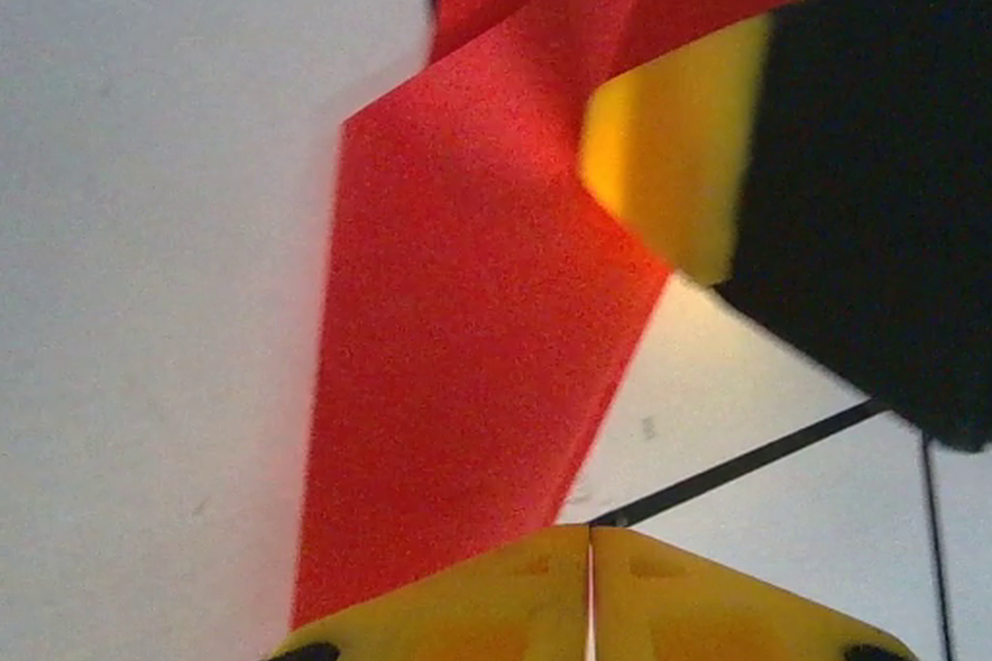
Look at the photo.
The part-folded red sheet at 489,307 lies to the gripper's left.
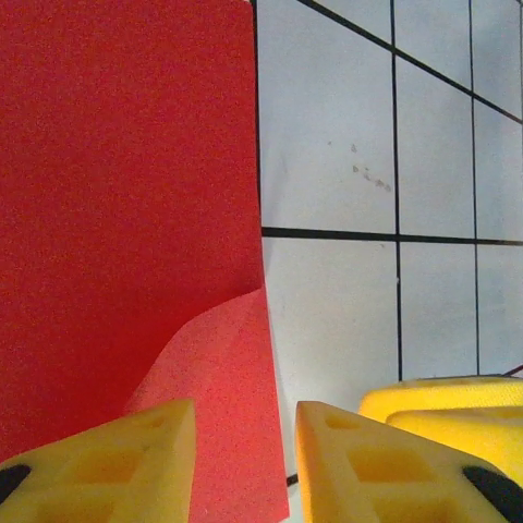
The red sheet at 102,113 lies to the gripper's left.
